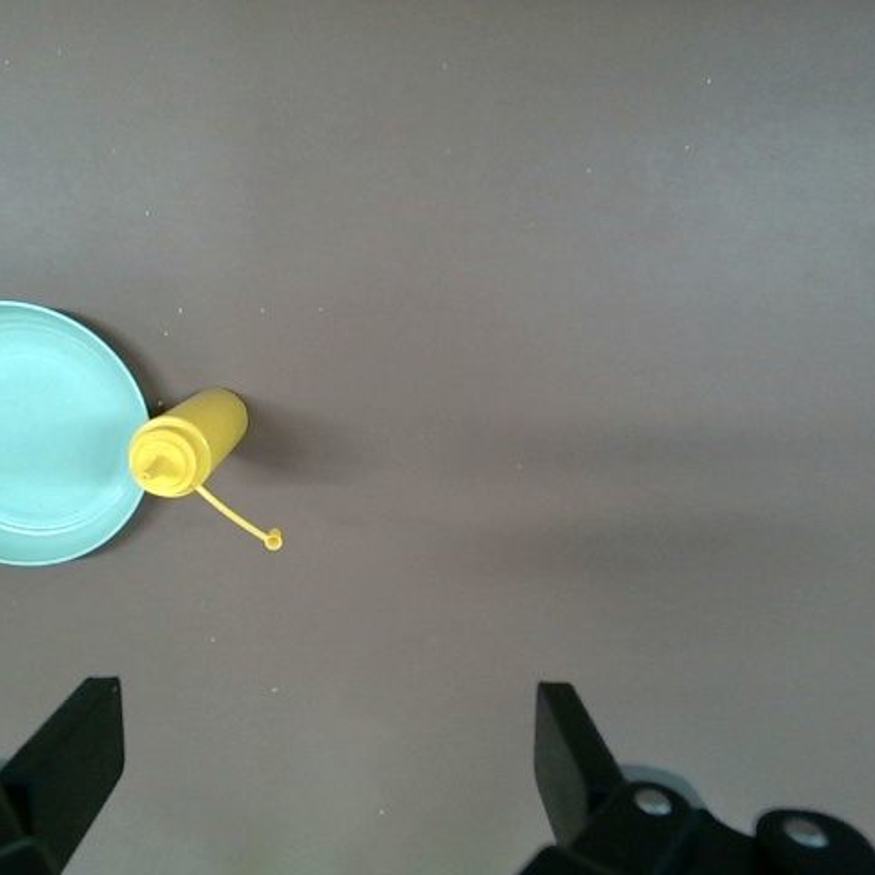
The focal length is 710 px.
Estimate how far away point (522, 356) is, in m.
0.532
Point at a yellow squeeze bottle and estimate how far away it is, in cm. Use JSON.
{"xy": [177, 451], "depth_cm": 38.9}
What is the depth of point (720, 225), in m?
0.516
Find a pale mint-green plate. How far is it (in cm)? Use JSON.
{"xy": [10, 414], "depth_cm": 53.0}
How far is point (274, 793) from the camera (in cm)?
61.2
